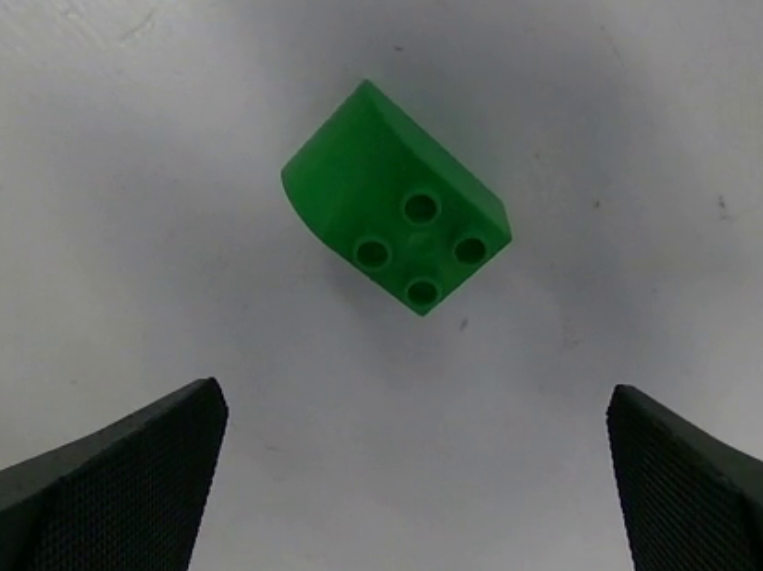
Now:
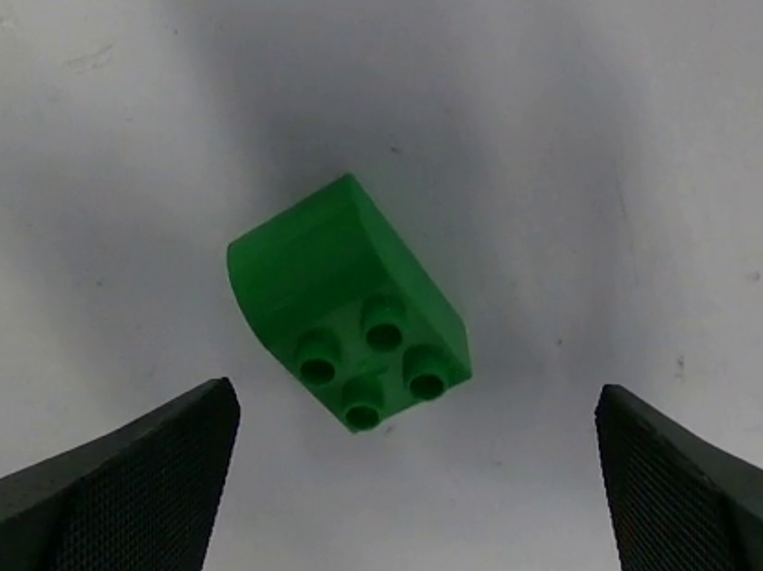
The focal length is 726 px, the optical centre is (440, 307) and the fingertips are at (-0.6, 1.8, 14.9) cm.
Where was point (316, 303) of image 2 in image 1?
[362, 200]
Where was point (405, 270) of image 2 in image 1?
[434, 157]
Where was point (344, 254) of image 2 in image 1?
[377, 153]
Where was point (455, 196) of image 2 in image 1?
[463, 82]
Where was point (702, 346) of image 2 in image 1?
[738, 182]
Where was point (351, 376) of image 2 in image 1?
[405, 258]
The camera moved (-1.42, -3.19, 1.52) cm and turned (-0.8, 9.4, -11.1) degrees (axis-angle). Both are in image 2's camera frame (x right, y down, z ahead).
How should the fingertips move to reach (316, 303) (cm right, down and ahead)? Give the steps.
Same point in image 1: (362, 200)
Lens distortion: small
Corrected for the turn = (362, 200) rotated by (0.8, -9.4, 11.1) degrees = (263, 161)
Parallax in y = 161 - 303 = -142 px
Pixels from centre = 161 - 307 = -146 px
Depth = (focal length * move down - pixels from centre * move ahead) / parallax = (726 * (-3.19) - (-146) * 1.52) / (-142) = (-2315.94 - (-221.92)) / (-142) = -2094.02 / (-142) = 14.7 cm
Right of the camera = (x - centre x) * depth / focal length = (316 - 440) * 14.7 / 726 = -2.5 cm
Down from the camera = (y - centre y) * depth / focal length = (303 - 307) * 14.7 / 726 = -0.1 cm
From the fingertips = (right, down, depth) - fingertips = (-2.5, -0.1, 14.7) - (-0.6, 1.8, 14.9) = (-1.9, -1.9, -0.2) cm
Between the fingers? maybe
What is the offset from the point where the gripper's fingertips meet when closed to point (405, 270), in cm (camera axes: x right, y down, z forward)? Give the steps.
Same point in image 1: (434, 157)
Lens distortion: small
Corrected for the turn = (434, 157) rotated by (0.8, -9.4, 11.1) degrees = (345, 135)
Parallax in y = 135 - 270 = -135 px
Pixels from centre = 135 - 307 = -172 px
Depth = (focal length * move down - pixels from centre * move ahead) / parallax = (726 * (-3.19) - (-172) * 1.52) / (-135) = (-2315.94 - (-261.44)) / (-135) = -2054.5 / (-135) = 15.2 cm
Right of the camera = (x - centre x) * depth / focal length = (405 - 440) * 15.2 / 726 = -0.7 cm
Down from the camera = (y - centre y) * depth / focal length = (270 - 307) * 15.2 / 726 = -0.8 cm
From the fingertips = (right, down, depth) - fingertips = (-0.7, -0.8, 15.2) - (-0.6, 1.8, 14.9) = (-0.1, -2.6, 0.3) cm
Between the fingers? no
